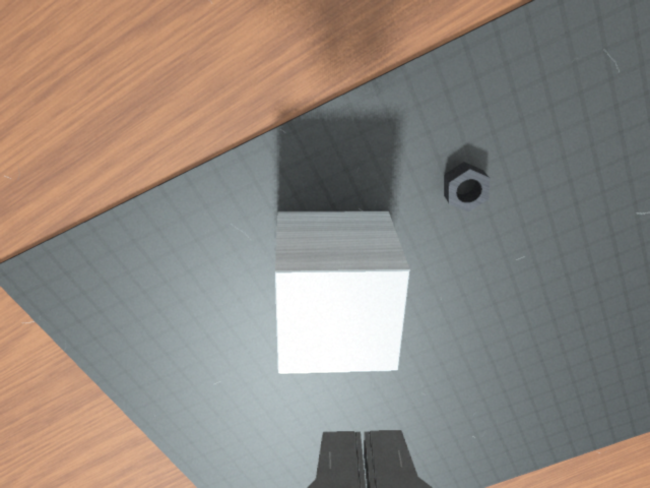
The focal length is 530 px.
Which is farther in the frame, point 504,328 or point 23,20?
point 504,328

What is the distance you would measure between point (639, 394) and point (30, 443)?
325 mm

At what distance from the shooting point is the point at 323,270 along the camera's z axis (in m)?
0.179

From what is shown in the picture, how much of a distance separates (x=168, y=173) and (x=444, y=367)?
0.162 meters

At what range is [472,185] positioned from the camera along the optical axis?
0.216m

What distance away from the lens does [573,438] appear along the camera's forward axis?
0.298m

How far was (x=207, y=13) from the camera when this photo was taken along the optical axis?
181mm

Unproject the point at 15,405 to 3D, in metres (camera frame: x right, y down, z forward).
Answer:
(-0.155, 0.081, 0.264)

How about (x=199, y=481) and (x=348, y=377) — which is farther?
(x=199, y=481)

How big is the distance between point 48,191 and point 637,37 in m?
0.230

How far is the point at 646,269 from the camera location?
0.243 meters

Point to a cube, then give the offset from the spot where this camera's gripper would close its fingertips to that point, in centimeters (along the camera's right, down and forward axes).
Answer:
(339, 292), offset (-0.6, -4.0, 3.2)

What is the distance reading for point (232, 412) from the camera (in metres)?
0.272

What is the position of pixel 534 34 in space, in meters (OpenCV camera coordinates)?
(0.075, -0.075, 0.188)

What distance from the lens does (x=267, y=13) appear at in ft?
0.596

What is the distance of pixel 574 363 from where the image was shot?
0.269 m

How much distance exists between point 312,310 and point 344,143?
0.066 m

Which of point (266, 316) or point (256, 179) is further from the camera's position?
point (266, 316)

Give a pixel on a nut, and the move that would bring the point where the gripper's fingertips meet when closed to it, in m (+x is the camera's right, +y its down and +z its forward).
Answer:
(471, 196), offset (0.049, -0.076, 0.063)
